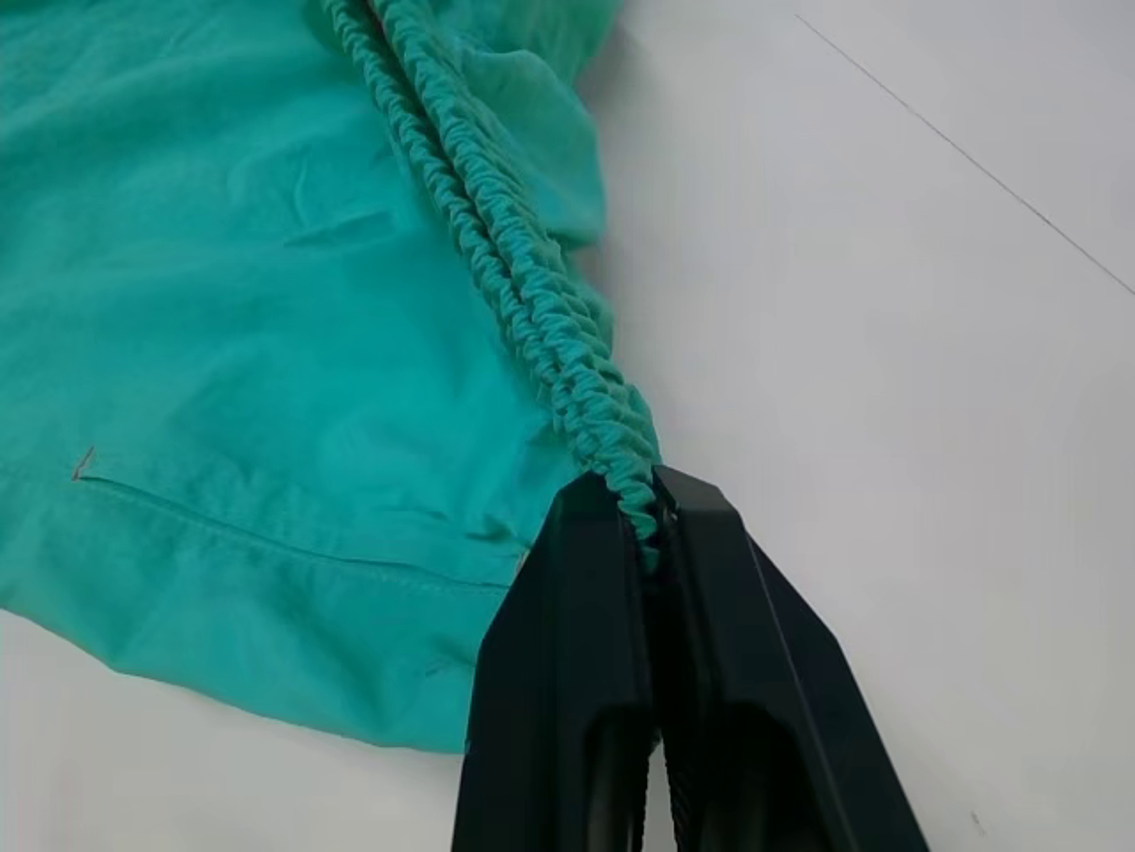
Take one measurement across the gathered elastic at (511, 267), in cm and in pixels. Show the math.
Physical size ≈ 1.3 cm
Opposite edges: (477, 287), (556, 243)
Apparent size = √((556 − 477)² + (287 − 243)²) = 90 px
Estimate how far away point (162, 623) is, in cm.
15.0
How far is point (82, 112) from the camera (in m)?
0.19
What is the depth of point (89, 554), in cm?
15.2
